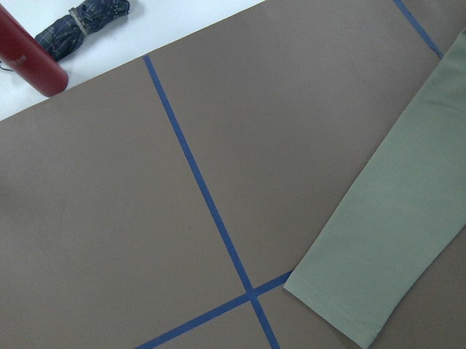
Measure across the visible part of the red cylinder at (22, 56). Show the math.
True size ≈ 6.0 cm
Endpoints: (11, 67), (37, 42)
Size in pixels = √((37 - 11)² + (67 - 42)²) = 36 px
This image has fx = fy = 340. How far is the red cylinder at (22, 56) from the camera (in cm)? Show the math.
Depth = focal length · true size / size in pixels = 340 · 6.0 / 36 = 56.7 cm
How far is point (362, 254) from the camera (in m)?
0.434
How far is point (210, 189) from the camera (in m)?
0.476
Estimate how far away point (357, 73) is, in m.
0.506
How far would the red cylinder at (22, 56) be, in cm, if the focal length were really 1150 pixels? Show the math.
Depth = focal length · true size / size in pixels = 1150 · 6.0 / 36 = 191.7 cm
